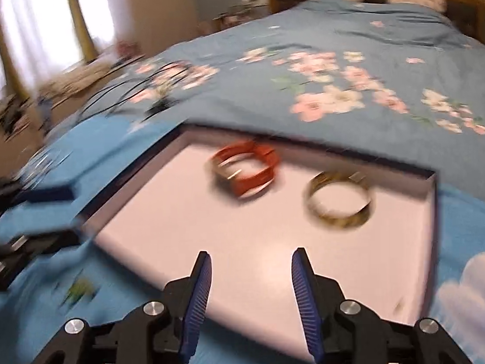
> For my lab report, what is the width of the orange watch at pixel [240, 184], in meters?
About 0.067 meters across.
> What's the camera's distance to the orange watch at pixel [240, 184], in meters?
That's 0.250 meters.
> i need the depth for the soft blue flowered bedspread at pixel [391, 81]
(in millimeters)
638 millimeters, roughly.
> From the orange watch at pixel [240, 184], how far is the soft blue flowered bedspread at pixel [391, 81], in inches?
approx 25.2 inches
